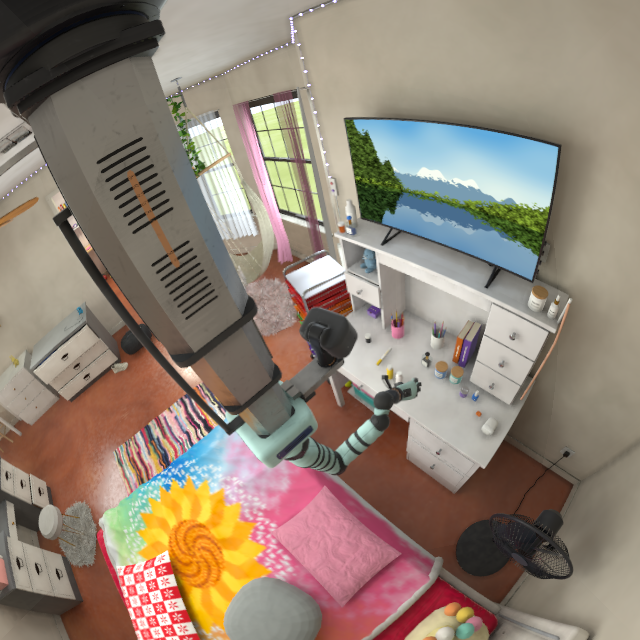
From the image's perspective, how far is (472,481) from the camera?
1.618 m

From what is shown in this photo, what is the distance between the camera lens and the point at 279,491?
1.370m

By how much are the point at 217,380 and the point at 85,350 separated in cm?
335.9

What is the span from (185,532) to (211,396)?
1.409 metres

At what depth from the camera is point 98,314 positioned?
10.982ft

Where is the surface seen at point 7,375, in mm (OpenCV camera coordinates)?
(-4055, 720, 2388)

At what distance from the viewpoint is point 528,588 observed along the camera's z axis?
34.95 inches

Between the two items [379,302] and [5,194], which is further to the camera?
[5,194]

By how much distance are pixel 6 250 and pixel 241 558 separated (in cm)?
395.5

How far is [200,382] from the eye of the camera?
2697 millimetres

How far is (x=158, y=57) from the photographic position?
913 mm

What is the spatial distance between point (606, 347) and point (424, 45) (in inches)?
53.43

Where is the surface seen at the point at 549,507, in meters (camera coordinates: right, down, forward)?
(1.497, 1.223, 1.308)

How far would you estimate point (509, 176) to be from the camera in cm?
74.6

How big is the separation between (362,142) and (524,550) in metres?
1.750

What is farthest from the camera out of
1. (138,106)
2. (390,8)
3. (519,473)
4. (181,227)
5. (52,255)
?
(52,255)

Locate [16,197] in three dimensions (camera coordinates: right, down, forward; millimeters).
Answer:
(-3421, -1381, 1981)

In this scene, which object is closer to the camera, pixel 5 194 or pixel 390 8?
pixel 390 8

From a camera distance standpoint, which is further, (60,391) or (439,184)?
(60,391)

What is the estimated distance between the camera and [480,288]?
39.93 inches

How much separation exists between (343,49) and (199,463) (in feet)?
7.365

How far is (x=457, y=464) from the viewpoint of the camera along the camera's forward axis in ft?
4.112

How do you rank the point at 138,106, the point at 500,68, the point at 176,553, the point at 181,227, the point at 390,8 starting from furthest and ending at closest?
the point at 176,553, the point at 390,8, the point at 500,68, the point at 181,227, the point at 138,106
